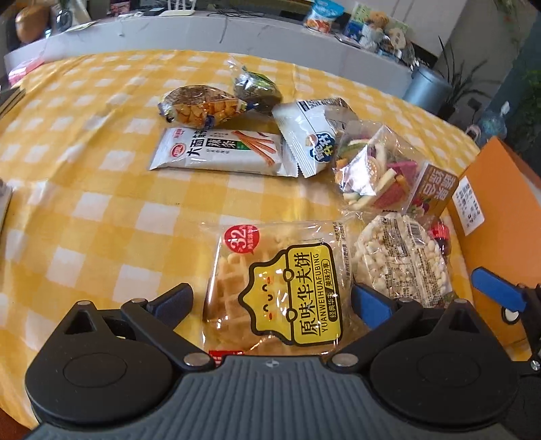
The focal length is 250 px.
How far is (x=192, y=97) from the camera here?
20.4cm

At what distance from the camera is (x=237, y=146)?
222mm

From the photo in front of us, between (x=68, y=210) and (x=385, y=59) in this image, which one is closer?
(x=68, y=210)

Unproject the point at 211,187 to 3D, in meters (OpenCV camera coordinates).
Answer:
(-0.049, -0.032, 0.203)

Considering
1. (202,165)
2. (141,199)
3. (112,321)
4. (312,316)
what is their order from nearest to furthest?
(112,321), (312,316), (141,199), (202,165)

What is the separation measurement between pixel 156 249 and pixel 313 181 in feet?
0.488

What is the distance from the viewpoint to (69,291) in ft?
0.419

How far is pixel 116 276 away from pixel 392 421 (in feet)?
0.554

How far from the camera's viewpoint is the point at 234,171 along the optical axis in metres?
0.216

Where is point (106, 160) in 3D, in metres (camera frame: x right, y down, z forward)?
(-0.156, -0.062, 0.196)

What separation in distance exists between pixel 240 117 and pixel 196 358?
10.11 inches

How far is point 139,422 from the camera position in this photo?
35mm

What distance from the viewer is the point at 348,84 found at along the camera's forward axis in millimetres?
414

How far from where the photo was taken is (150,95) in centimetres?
26.8

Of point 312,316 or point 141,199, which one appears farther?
point 141,199

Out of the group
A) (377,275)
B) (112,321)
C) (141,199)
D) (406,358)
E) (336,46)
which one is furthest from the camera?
(336,46)

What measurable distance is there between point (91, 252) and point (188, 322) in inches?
3.48

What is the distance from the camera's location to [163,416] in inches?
1.48

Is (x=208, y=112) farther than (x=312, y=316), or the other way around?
(x=208, y=112)

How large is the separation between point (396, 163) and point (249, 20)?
4.505 feet

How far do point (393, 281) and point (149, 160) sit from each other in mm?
219

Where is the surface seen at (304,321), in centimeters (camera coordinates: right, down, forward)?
(1.7, 4.8, 12.0)

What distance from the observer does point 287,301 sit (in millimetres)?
128
